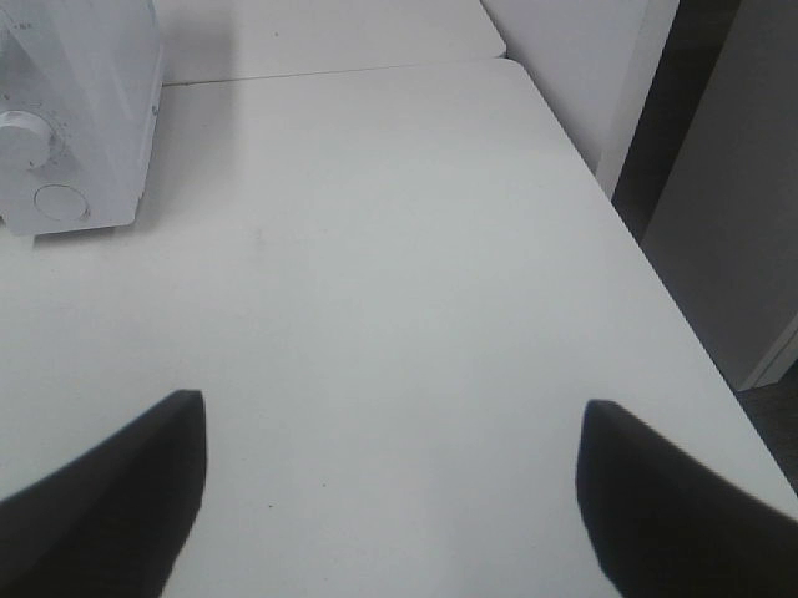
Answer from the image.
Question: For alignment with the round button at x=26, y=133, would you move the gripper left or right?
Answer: left

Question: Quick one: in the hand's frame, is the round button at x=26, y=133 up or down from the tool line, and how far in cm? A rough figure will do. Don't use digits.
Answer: one centimetre up

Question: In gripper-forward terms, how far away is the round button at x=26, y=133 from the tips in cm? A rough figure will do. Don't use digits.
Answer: thirty-three centimetres

